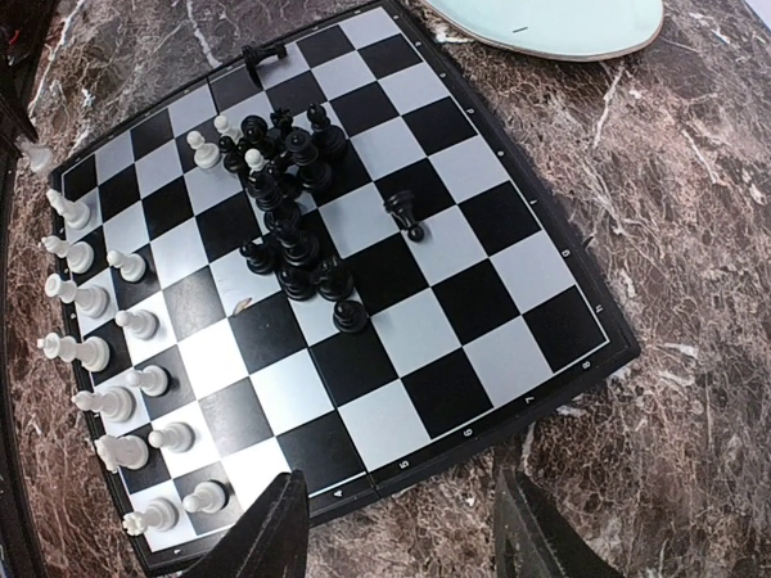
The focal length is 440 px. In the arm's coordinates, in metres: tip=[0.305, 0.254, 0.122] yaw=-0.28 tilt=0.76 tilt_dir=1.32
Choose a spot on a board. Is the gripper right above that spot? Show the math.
Board: pixel (497, 321)
Where the gripper would land: (409, 454)
Offset right in the image ≈ 0.041 m
Offset up in the image ≈ 0.059 m
Image right, in the arm's axes = (cos(yaw), sin(yaw)) = (cos(-0.28), sin(-0.28)) = (0.961, -0.276)
Image up, in the arm's axes = (-sin(yaw), cos(yaw)) = (0.276, 0.961)
Move = offset right · image right + offset up · image up = 0.041 · (0.961, -0.276) + 0.059 · (0.276, 0.961) = (0.056, 0.045) m
Goal = tip + move = (0.305, 0.254) + (0.056, 0.045) = (0.361, 0.299) m
Length of the move = √(0.056² + 0.045²) = 0.072 m
Lined up (within 0.02 m)? 0.072 ≥ 0.02, so no
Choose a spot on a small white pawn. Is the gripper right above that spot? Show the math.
Small white pawn: pixel (75, 212)
Where the gripper would land: (409, 454)
Offset right in the image ≈ -0.204 m
Offset up in the image ≈ 0.123 m
Image right, in the arm's axes = (cos(yaw), sin(yaw)) = (cos(-0.28), sin(-0.28)) = (0.961, -0.276)
Image up, in the arm's axes = (-sin(yaw), cos(yaw)) = (0.276, 0.961)
Move = offset right · image right + offset up · image up = -0.204 · (0.961, -0.276) + 0.123 · (0.276, 0.961) = (-0.162, 0.175) m
Goal = tip + move = (0.305, 0.254) + (-0.162, 0.175) = (0.143, 0.429) m
Length of the move = √((-0.162)² + 0.175²) = 0.238 m
Lined up (within 0.02 m)? 0.238 ≥ 0.02, so no
